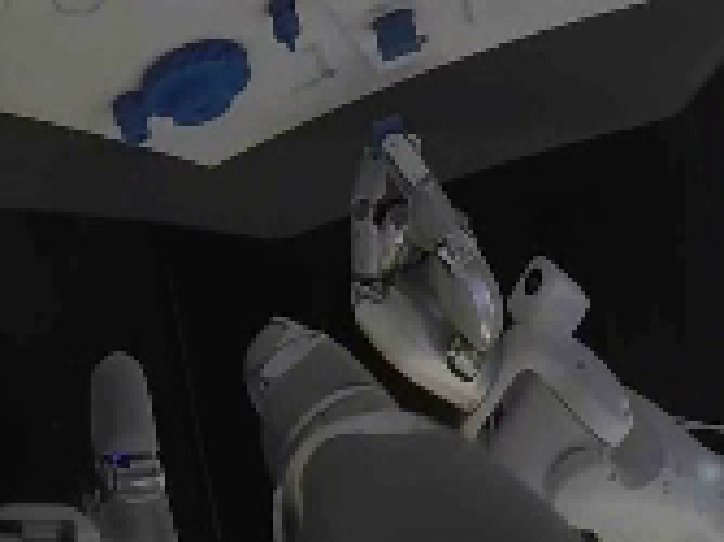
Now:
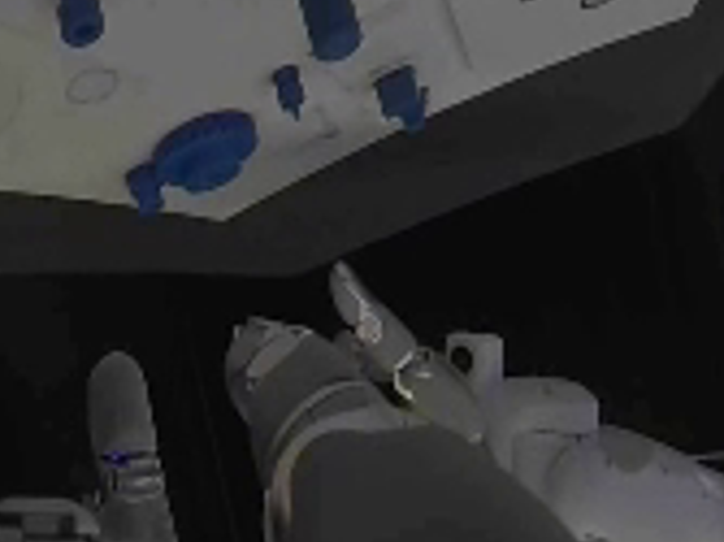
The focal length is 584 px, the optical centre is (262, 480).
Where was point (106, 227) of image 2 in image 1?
[91, 162]
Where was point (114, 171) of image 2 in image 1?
[101, 97]
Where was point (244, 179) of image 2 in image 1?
[235, 120]
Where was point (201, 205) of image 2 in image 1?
[189, 146]
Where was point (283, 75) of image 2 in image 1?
[279, 6]
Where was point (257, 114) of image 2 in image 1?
[251, 46]
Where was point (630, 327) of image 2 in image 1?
[617, 315]
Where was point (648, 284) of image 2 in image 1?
[637, 273]
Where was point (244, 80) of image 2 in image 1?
[239, 5]
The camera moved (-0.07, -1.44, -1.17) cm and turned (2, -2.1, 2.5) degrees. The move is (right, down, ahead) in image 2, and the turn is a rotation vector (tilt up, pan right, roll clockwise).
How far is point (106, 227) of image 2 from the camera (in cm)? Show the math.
Same point in image 1: (91, 162)
Lens distortion: too large to triangulate
Depth by eye ≈ 41.4 cm
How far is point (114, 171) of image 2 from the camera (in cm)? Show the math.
Same point in image 1: (101, 97)
Lens distortion: too large to triangulate
Depth by eye ≈ 31.4 cm
